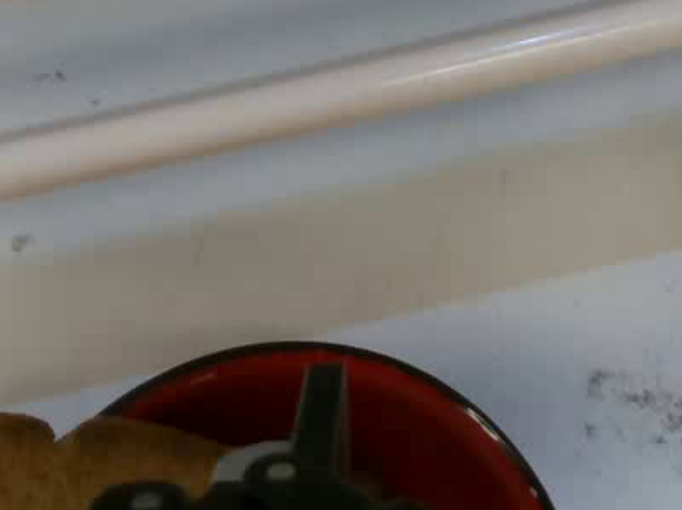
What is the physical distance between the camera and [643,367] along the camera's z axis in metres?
0.361

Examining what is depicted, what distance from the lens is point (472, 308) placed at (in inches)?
15.01

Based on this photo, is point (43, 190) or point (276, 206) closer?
point (43, 190)

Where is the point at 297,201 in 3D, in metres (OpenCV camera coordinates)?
(-0.018, -0.022, 0.416)

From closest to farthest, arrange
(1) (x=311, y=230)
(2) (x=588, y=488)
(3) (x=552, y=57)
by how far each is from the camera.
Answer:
(3) (x=552, y=57)
(2) (x=588, y=488)
(1) (x=311, y=230)

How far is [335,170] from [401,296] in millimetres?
66

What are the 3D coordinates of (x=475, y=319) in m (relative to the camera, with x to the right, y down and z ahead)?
(0.049, 0.024, 0.379)

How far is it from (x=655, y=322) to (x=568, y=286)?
0.109ft

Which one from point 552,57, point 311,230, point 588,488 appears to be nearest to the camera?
point 552,57

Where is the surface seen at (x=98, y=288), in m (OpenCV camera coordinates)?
(-0.094, 0.013, 0.408)

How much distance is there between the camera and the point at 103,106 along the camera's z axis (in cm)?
45.4

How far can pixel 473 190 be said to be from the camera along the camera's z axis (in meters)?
0.407

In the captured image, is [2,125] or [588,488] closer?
[588,488]

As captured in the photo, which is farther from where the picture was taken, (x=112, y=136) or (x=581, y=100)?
(x=581, y=100)

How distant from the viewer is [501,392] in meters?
0.363

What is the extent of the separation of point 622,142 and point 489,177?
0.055m

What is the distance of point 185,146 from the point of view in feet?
0.932

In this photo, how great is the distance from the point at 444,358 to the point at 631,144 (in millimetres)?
118

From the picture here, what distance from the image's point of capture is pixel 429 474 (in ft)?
1.046

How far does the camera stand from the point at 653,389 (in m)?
0.356

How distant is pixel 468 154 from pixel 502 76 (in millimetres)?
134

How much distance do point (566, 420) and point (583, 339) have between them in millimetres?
31

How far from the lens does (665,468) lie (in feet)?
1.123
